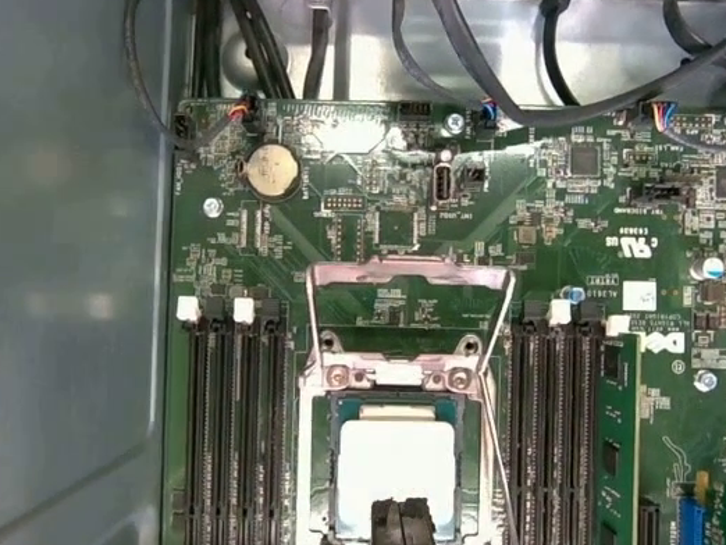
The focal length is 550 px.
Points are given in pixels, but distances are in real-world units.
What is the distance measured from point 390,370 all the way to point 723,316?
0.436ft

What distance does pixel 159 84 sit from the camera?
208 millimetres

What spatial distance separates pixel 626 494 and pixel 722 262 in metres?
0.10

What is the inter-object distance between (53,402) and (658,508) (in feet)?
0.68

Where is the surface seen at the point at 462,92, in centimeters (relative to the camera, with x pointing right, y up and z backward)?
(4.2, 7.6, -23.5)

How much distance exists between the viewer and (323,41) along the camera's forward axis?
238 mm

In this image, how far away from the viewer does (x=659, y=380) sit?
0.21 metres

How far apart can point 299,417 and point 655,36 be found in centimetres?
21.7

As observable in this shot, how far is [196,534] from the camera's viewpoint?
0.21 m

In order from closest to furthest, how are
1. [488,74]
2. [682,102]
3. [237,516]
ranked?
[488,74] → [237,516] → [682,102]

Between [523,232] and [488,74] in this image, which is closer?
[488,74]

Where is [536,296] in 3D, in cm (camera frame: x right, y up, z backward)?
(6.8, -1.0, -21.5)

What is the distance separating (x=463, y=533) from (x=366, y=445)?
0.05 m

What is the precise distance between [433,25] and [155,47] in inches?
4.47

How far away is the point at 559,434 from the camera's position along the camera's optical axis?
0.21 meters

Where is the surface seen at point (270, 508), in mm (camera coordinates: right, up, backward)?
(-36, -91, -209)

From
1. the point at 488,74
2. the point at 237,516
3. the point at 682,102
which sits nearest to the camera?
the point at 488,74

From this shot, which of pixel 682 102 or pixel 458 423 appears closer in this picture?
pixel 458 423

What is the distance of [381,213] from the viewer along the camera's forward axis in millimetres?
218

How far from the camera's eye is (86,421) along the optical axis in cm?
15.9

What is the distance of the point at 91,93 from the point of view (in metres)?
0.16

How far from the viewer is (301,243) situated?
0.22m

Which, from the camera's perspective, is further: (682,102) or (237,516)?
(682,102)
